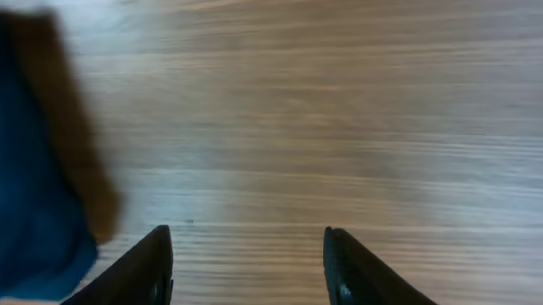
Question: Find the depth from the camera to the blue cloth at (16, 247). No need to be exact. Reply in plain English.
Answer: 16 centimeters from the camera.

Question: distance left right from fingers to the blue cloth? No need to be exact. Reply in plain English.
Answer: 12 centimeters to the left to line up with the blue cloth.

